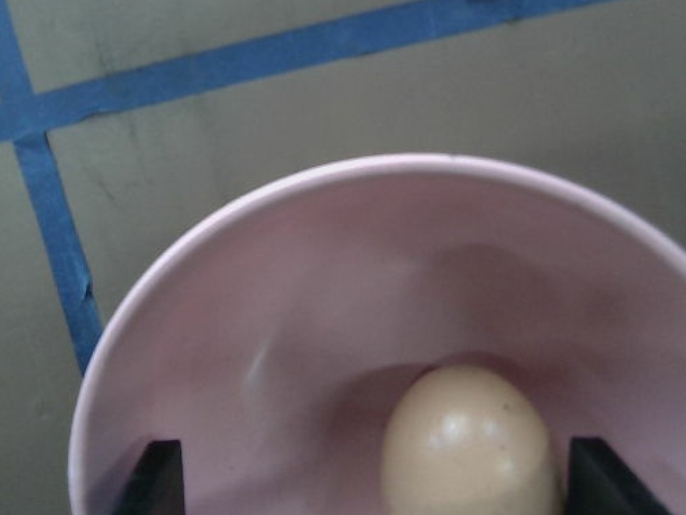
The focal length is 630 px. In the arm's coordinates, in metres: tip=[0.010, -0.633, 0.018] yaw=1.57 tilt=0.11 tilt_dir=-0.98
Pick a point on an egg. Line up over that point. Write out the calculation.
Egg: pixel (469, 473)
Going straight down, the gripper lands at: (372, 436)
Offset right in the picture ≈ 0.021 m
Offset up in the picture ≈ 0.008 m (as if seen from straight overhead; perspective puts the point's pixel below the landing spot)
Picture right, in the arm's axes = (cos(yaw), sin(yaw)) = (cos(1.57), sin(1.57)) = (0.001, 1.000)
Picture up, in the arm's axes = (-sin(yaw), cos(yaw)) = (-1.000, 0.001)
Move = offset right · picture right + offset up · picture up = 0.021 · (0.001, 1.000) + 0.008 · (-1.000, 0.001) = (-0.008, 0.021) m
Goal = tip + move = (0.010, -0.633) + (-0.008, 0.021) = (0.002, -0.612) m
Distance to move = √((-0.008)² + 0.021²) = 0.022 m
Lined up already (within 0.02 m)? 0.022 ≥ 0.02, so no
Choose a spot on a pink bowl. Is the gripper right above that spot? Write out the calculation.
Pink bowl: pixel (269, 343)
Going straight down, the gripper lands at: (372, 436)
Offset right in the picture ≈ -0.027 m
Offset up in the picture ≈ 0.026 m
Picture right, in the arm's axes = (cos(yaw), sin(yaw)) = (cos(1.57), sin(1.57)) = (0.001, 1.000)
Picture up, in the arm's axes = (-sin(yaw), cos(yaw)) = (-1.000, 0.001)
Move = offset right · picture right + offset up · picture up = -0.027 · (0.001, 1.000) + 0.026 · (-1.000, 0.001) = (-0.026, -0.027) m
Goal = tip + move = (0.010, -0.633) + (-0.026, -0.027) = (-0.016, -0.660) m
Distance to move = √((-0.026)² + (-0.027)²) = 0.037 m
Lined up (within 0.02 m)? 0.037 ≥ 0.02, so no
